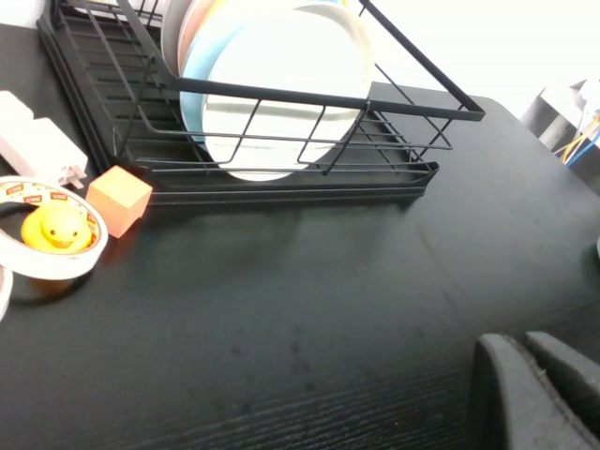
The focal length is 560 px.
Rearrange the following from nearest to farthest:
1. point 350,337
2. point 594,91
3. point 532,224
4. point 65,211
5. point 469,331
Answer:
point 65,211, point 350,337, point 469,331, point 532,224, point 594,91

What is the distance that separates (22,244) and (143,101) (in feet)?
0.94

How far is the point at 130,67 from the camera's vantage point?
67.3 cm

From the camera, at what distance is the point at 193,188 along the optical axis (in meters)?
0.55

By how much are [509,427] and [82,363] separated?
359 millimetres

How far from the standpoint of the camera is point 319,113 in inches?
24.17

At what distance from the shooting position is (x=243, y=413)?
408 mm

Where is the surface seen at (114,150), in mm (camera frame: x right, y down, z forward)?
(-168, -76, 528)

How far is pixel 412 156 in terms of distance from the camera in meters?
0.81

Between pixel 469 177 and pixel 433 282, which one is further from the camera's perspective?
pixel 469 177

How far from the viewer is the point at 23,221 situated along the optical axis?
0.45 m

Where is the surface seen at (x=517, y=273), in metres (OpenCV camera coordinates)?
(0.277, 0.052, 0.713)

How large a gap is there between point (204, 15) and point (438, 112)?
0.28 meters

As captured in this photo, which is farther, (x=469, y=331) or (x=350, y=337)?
(x=469, y=331)

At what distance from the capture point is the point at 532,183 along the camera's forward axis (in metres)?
0.95

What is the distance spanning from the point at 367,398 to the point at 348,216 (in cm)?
24.1

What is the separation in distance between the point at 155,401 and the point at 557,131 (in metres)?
1.38

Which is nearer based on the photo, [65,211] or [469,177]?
[65,211]

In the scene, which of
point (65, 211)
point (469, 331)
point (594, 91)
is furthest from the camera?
point (594, 91)

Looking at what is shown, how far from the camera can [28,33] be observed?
64.6 centimetres

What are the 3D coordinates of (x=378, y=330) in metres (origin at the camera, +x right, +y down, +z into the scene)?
(0.077, 0.092, 0.530)

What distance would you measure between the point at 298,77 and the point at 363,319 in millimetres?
257

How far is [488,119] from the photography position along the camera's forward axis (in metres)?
1.10
